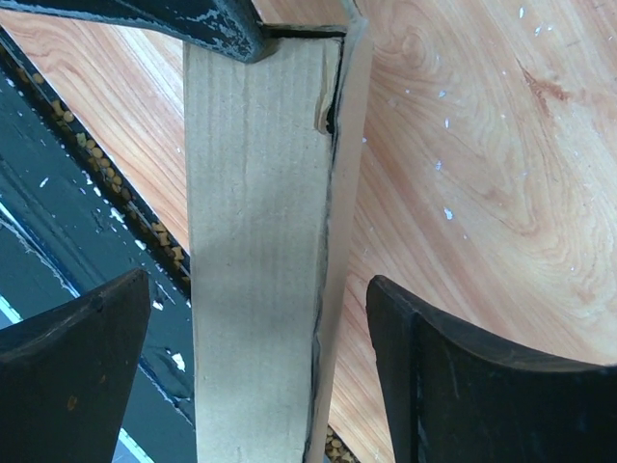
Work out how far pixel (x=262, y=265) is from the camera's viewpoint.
14.1 cm
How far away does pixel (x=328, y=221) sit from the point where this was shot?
13.2 cm
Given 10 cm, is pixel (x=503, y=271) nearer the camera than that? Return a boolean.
False
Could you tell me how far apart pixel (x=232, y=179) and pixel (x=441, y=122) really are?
12.3 cm
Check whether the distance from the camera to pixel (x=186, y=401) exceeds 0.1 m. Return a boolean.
True
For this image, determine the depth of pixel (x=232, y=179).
13.3 cm
